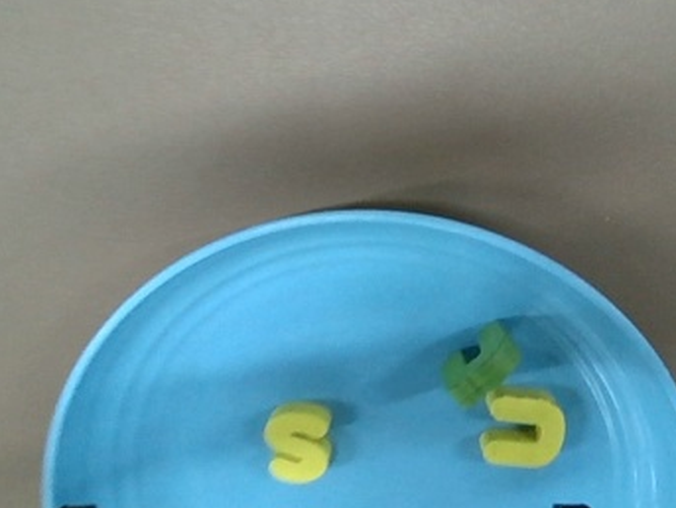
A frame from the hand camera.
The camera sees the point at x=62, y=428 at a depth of 23 centimeters.
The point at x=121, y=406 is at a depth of 24 centimeters.
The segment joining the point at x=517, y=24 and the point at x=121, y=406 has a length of 16 centimeters.
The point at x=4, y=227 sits 24 centimeters from the camera.
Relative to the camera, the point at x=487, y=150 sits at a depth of 22 centimeters.
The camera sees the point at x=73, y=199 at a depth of 23 centimeters.
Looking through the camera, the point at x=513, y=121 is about 22 centimeters away.
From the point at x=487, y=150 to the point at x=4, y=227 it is 15 centimeters.
